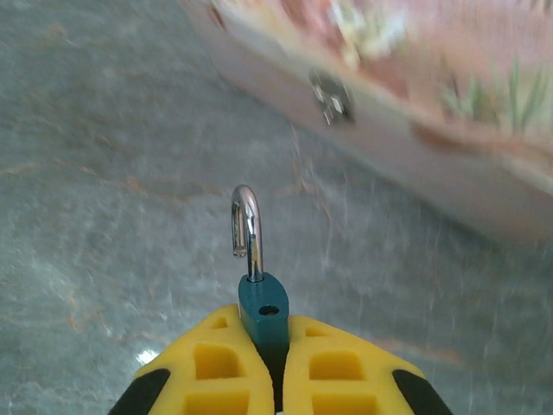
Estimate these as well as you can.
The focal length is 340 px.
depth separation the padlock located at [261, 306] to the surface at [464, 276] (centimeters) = 11
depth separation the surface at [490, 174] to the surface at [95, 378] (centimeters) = 8
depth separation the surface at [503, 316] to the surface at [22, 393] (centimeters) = 4
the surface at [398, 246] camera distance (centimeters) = 20
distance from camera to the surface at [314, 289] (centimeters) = 20
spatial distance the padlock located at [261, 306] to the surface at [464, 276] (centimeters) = 16
